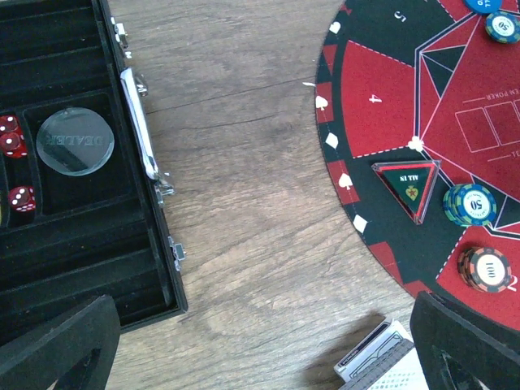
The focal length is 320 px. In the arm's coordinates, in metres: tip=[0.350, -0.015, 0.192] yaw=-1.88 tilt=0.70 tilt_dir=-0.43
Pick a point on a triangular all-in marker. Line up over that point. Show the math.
Triangular all-in marker: at (409, 179)
Where the gripper would land: (243, 294)
Error right in the image: about 0.158 m
Error up in the image: about 0.105 m
Image right, in the arm's axes = (cos(yaw), sin(yaw)) = (cos(-1.88), sin(-1.88)) = (-0.304, -0.953)
Image up, in the arm's axes = (-sin(yaw), cos(yaw)) = (0.953, -0.304)
Move = error right * image right + error up * image up = 0.158 * (-0.304, -0.953) + 0.105 * (0.953, -0.304) = (0.052, -0.182) m
Target = tip + move = (0.350, -0.015) + (0.052, -0.182) = (0.402, -0.197) m
Distance to move = sqrt(0.052^2 + (-0.182)^2) = 0.189 m
Lined up before moving (within 0.02 m)? 0.189 >= 0.02, so no
